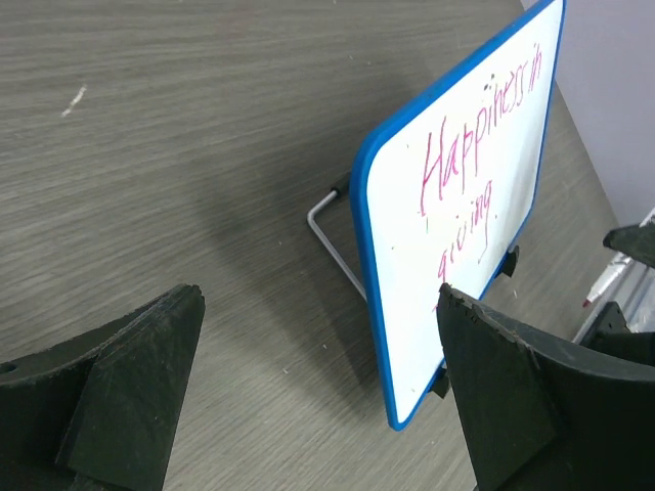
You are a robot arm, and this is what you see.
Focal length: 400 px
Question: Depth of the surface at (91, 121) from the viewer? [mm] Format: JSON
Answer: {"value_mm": 228}

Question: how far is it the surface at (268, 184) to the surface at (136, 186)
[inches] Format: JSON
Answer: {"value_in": 3.4}

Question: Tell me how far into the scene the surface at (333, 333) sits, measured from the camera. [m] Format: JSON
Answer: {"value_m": 0.285}

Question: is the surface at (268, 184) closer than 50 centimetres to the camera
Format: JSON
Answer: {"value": true}

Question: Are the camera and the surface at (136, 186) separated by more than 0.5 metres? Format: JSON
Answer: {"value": false}

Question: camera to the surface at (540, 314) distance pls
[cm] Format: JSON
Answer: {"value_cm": 44.4}

